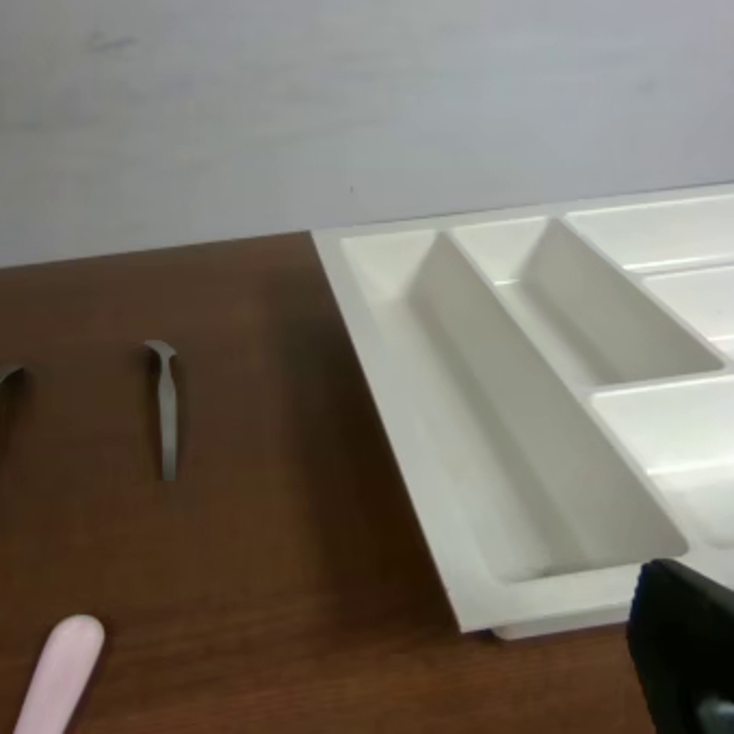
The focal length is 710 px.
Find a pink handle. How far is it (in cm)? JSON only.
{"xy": [76, 635], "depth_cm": 27.9}
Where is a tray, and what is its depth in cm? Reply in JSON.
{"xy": [730, 371], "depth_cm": 33.3}
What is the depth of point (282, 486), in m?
0.356
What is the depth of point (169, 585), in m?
0.308
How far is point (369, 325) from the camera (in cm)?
38.9
